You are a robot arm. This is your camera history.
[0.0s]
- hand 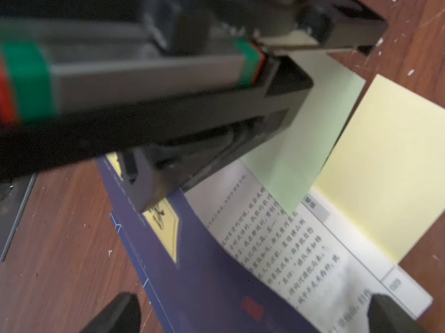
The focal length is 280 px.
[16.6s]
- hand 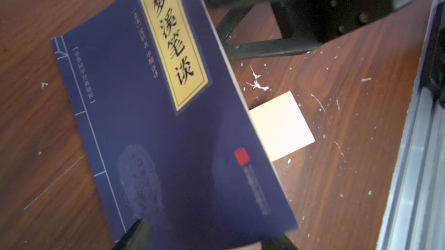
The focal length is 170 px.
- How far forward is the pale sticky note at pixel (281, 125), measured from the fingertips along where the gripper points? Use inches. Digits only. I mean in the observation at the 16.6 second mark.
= 3.8
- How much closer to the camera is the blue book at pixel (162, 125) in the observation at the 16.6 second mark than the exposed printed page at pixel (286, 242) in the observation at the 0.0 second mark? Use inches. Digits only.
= 1.5
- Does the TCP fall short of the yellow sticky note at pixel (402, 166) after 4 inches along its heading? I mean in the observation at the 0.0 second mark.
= no
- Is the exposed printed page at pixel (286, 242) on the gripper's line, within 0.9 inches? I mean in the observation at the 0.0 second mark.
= no
